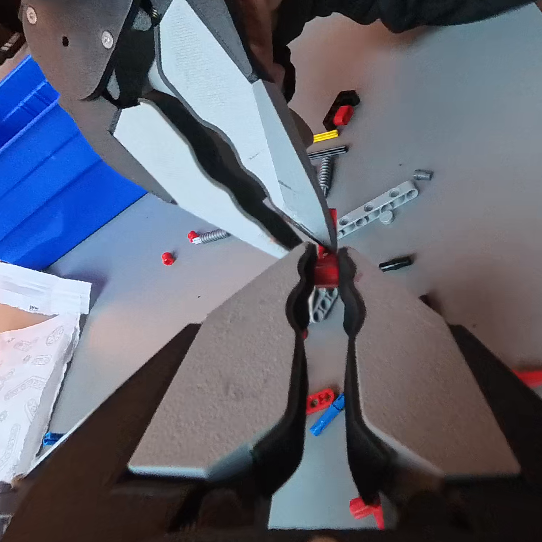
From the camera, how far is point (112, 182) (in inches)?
15.14

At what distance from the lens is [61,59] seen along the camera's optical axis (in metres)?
0.178

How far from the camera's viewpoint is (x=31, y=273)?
42.7 centimetres

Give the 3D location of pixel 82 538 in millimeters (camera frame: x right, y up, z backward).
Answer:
(-26, -38, -59)

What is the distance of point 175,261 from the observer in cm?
32.2

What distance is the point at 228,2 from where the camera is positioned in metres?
0.138

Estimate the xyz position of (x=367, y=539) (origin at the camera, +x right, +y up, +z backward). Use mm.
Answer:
(13, -35, -49)

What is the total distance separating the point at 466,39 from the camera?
9.75 inches

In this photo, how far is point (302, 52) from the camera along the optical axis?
1.178ft

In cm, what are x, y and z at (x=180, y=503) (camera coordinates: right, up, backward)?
(-1.3, -3.5, -6.1)

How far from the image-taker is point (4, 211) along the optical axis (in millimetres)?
385

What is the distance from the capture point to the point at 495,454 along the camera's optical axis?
2.38 inches
